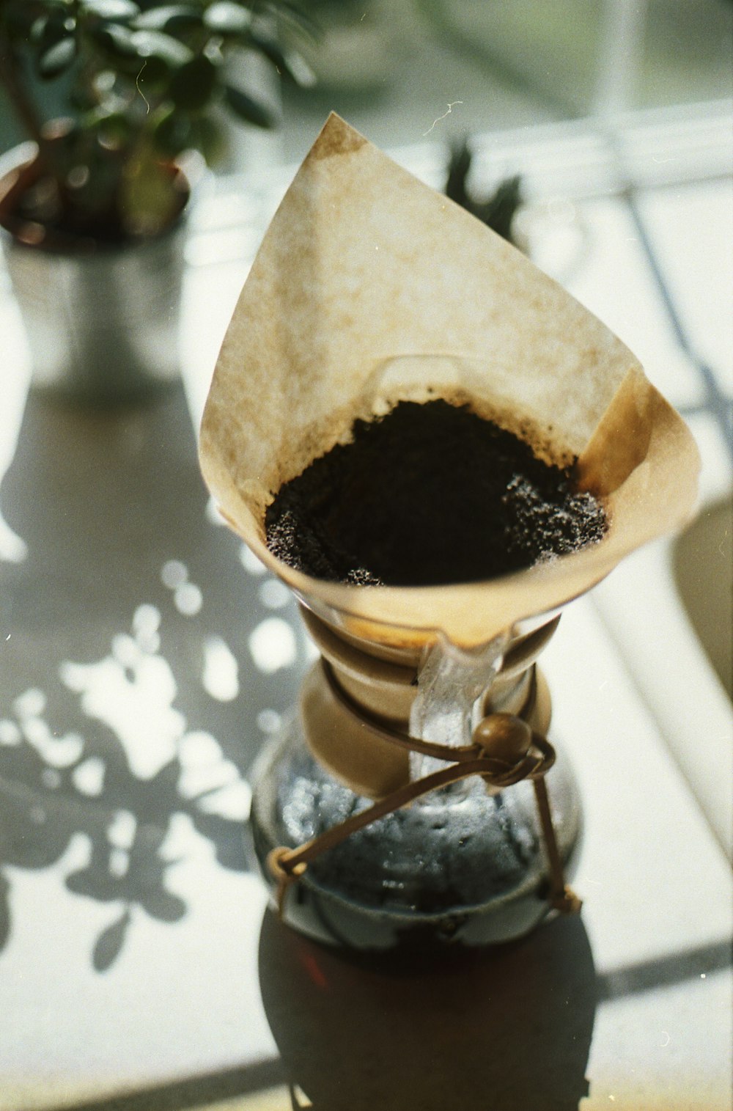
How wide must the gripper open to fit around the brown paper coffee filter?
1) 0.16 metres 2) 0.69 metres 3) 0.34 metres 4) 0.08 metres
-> 1
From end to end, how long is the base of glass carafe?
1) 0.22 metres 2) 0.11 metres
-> 2
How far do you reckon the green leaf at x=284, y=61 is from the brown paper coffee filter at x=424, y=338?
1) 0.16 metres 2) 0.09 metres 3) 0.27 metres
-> 3
